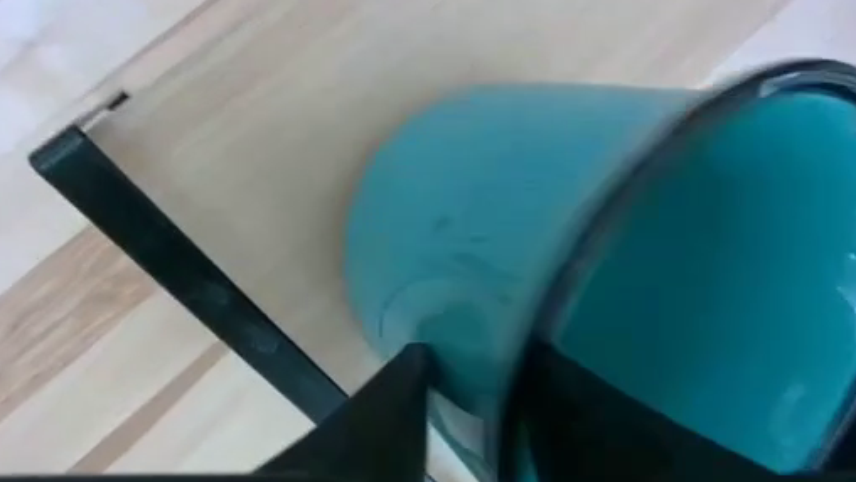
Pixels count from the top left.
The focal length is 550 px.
Per the wrist feed, pointing the jaws at the large teal mug needs a move up.
Relative to the jaws, the side-to-side position of the large teal mug is 7.5 centimetres right.
Counting only the direction the gripper points, the large teal mug is ahead of the jaw tips by 4.0 centimetres.
